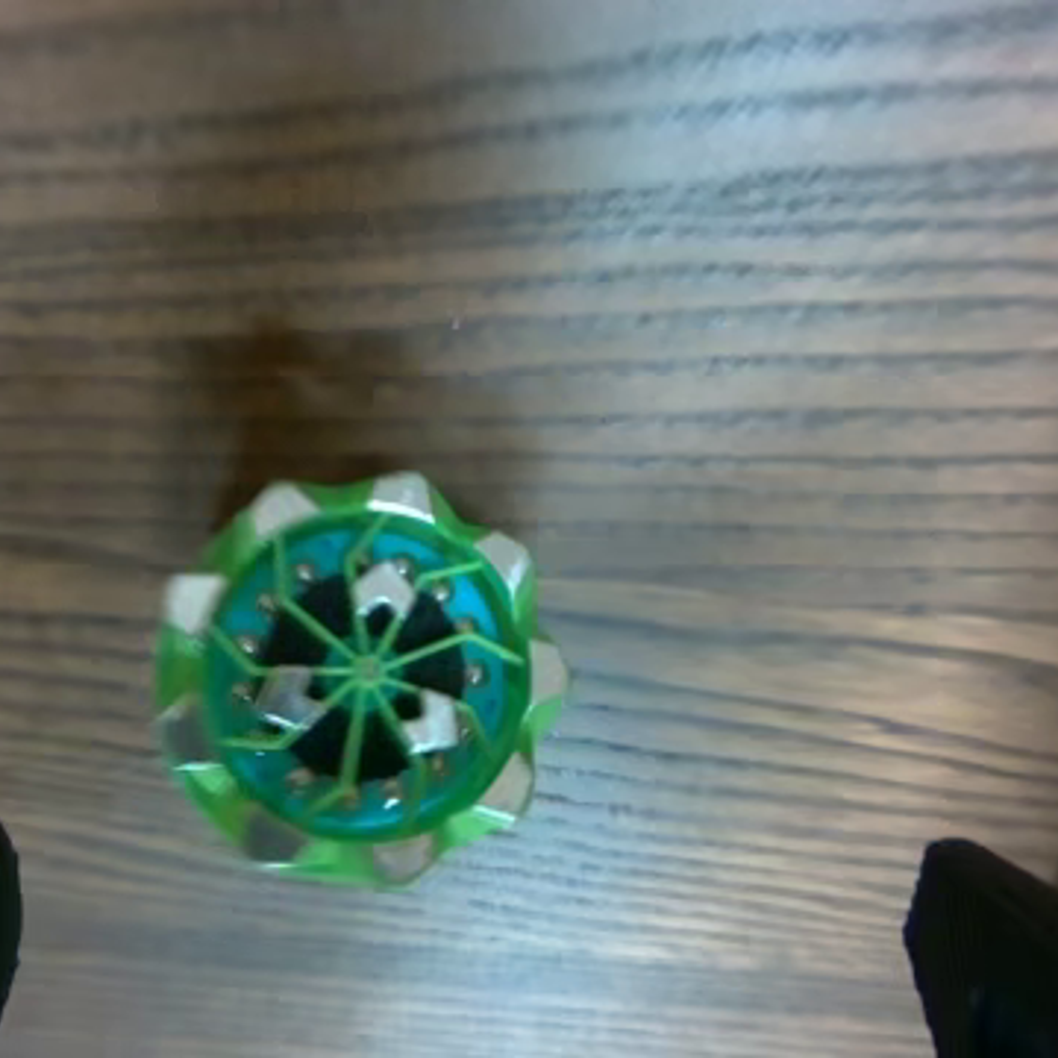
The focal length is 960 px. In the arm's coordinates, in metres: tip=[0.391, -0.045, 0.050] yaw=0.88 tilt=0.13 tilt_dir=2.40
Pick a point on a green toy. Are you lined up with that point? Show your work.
Green toy: at (360, 671)
Where the gripper would land: (463, 745)
Error right in the image ≈ -0.012 m
Error up in the image ≈ 0.008 m
Image right, in the arm's axes = (cos(yaw), sin(yaw)) = (cos(0.88), sin(0.88)) = (0.637, 0.771)
Image up, in the arm's axes = (-sin(yaw), cos(yaw)) = (-0.771, 0.637)
Move = error right × image right + error up × image up = -0.012 × (0.637, 0.771) + 0.008 × (-0.771, 0.637) = (-0.014, -0.004) m
Goal = tip + move = (0.391, -0.045) + (-0.014, -0.004) = (0.377, -0.049) m
Distance to move = √((-0.014)² + (-0.004)²) = 0.015 m
Lined up (within 0.02 m)? 0.015 < 0.02, so yes
